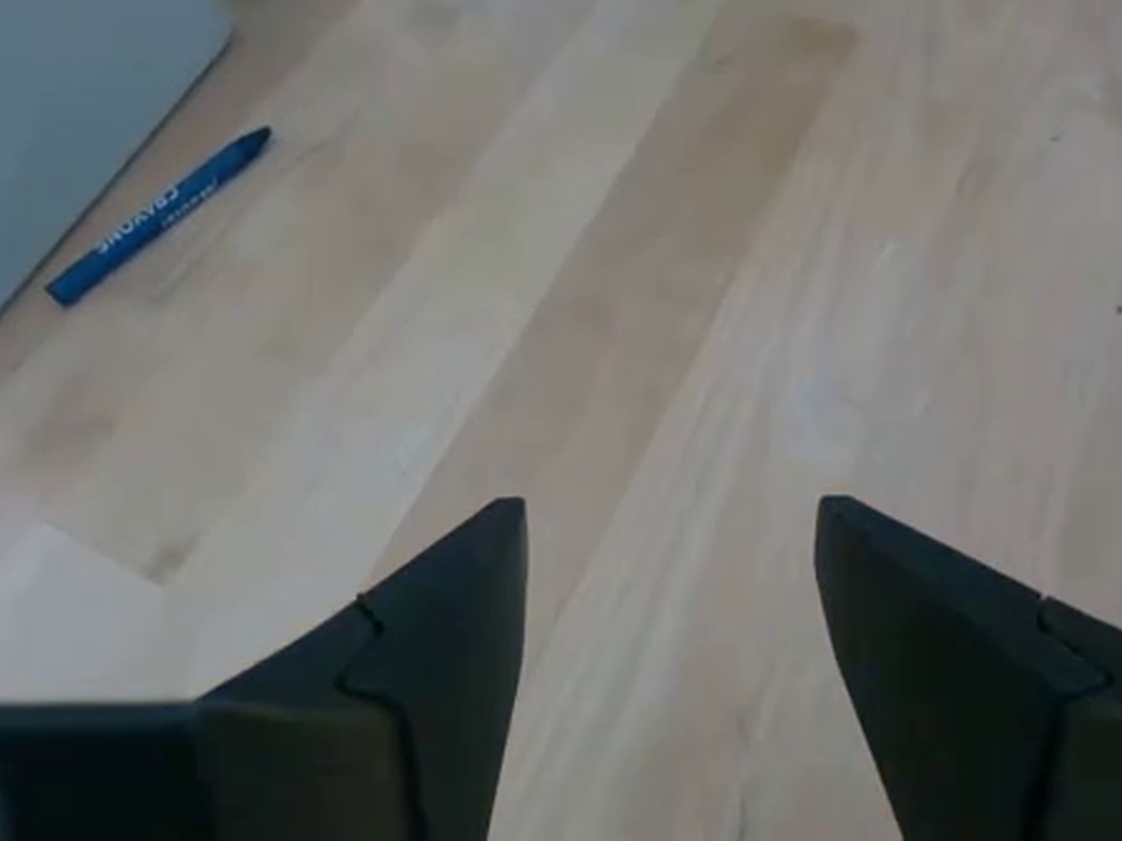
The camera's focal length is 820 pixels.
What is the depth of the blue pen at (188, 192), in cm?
26.1
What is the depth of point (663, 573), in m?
0.18
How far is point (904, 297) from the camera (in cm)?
21.4
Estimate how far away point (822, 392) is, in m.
0.20
